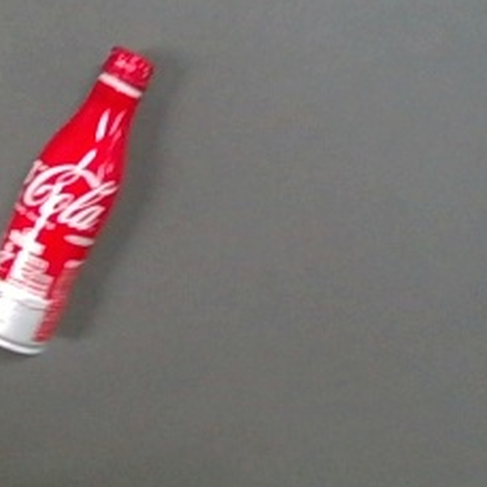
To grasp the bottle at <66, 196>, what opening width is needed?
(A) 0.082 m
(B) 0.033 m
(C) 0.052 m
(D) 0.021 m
(C) 0.052 m
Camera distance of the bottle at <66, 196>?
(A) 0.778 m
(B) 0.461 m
(B) 0.461 m
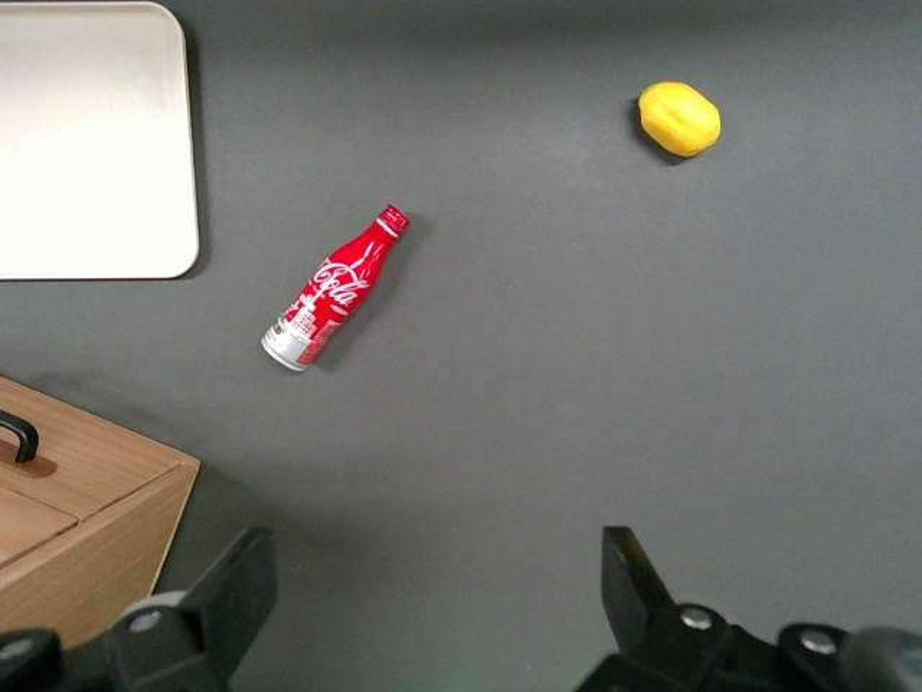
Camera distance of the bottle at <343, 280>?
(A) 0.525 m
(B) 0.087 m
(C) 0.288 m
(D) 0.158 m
(A) 0.525 m
